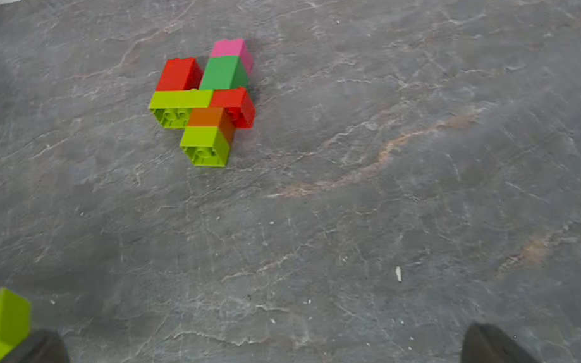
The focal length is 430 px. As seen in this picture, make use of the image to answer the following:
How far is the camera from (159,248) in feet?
1.17

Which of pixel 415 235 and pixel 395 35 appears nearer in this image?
pixel 415 235

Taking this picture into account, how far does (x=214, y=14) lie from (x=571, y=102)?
35.9cm

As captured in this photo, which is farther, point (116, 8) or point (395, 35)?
point (116, 8)

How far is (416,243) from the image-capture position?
31.0 centimetres

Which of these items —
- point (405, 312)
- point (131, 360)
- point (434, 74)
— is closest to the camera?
point (405, 312)

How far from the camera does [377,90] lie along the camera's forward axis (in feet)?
1.23

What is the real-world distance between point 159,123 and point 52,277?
155mm

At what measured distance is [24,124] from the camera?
1.538 ft

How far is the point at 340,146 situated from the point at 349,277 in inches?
3.93

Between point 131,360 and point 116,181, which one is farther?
point 116,181

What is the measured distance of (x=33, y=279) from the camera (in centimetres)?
37.2

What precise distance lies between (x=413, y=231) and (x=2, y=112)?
1.588ft

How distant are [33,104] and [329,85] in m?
0.35

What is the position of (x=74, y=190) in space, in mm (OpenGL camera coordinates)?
(-211, -6, -406)

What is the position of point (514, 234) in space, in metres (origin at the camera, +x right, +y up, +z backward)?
(0.146, -0.029, -0.297)

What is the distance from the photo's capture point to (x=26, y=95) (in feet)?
1.62

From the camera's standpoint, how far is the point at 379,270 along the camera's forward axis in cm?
30.8

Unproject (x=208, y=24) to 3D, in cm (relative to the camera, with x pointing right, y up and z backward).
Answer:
(-9.6, 17.1, -47.1)

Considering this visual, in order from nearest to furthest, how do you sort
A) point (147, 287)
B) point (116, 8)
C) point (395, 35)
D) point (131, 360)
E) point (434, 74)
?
point (131, 360)
point (147, 287)
point (434, 74)
point (395, 35)
point (116, 8)

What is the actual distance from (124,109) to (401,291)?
1.047 feet

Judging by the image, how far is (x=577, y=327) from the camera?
0.881 ft

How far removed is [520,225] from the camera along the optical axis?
299 millimetres
